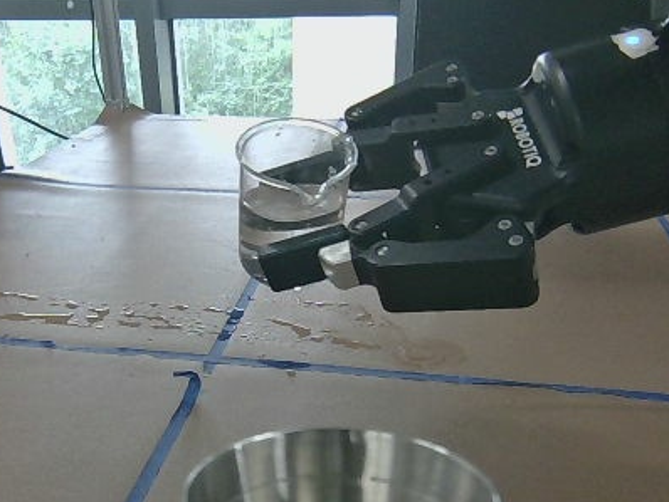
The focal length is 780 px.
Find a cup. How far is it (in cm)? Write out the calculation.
Pixel: (298, 163)
Endpoints: (239, 200), (345, 196)
Apparent size = sqrt((345 - 239)^2 + (200 - 196)^2) = 106 px
Real size ≈ 4.1 cm
Distance = focal length * real size / apparent size = 780 * 4.1 / 106 = 30.2 cm
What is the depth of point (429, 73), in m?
0.33
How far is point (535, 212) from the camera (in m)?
0.27
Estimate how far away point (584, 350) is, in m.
0.59
